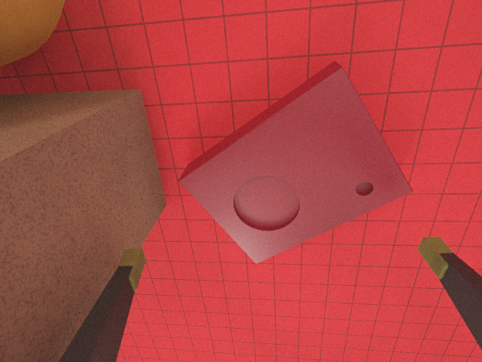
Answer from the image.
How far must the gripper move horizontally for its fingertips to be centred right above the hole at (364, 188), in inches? 1.5
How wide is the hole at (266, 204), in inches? 1.3
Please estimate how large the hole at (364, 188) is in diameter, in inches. 0.3
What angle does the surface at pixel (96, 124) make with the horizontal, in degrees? 90
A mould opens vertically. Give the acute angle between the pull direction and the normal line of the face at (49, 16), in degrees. 82
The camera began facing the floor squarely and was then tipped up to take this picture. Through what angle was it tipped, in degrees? 30
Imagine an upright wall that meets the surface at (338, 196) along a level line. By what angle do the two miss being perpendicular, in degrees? 0
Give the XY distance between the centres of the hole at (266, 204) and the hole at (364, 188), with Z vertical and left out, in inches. 1.8
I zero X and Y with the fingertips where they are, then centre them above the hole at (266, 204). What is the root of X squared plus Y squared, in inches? 0.3
